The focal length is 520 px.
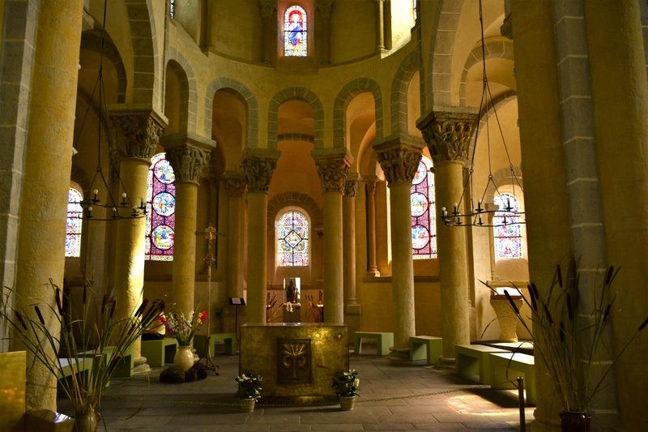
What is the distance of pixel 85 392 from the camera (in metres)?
3.45

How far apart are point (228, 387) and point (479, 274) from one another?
8664 mm

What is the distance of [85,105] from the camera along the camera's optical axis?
14391mm

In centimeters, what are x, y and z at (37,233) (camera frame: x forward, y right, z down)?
(418, -228, 14)

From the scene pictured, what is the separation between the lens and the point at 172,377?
8.17 m

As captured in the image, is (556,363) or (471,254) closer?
(556,363)

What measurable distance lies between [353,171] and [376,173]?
51.0 inches

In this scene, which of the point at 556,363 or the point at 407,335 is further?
the point at 407,335

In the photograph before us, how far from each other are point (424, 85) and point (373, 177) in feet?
20.8

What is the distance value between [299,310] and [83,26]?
10.4 m

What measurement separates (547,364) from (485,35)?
966 centimetres

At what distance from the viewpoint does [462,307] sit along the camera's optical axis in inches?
371

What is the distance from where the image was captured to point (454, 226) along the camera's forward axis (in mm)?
9484

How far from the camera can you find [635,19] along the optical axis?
165 inches

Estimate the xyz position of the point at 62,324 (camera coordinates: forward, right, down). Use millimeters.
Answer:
(3418, -1706, 709)

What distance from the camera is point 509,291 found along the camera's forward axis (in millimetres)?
13477

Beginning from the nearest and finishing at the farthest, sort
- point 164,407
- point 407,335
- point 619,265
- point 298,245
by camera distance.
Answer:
point 619,265 → point 164,407 → point 407,335 → point 298,245

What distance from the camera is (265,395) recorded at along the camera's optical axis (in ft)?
21.5

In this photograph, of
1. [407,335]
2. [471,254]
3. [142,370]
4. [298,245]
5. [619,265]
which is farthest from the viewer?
[298,245]

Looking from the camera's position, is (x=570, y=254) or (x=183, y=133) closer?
(x=570, y=254)

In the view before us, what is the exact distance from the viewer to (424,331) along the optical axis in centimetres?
1451

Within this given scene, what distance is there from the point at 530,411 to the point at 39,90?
19.8ft

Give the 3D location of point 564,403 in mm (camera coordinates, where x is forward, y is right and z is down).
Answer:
(3467, 1591, 1239)
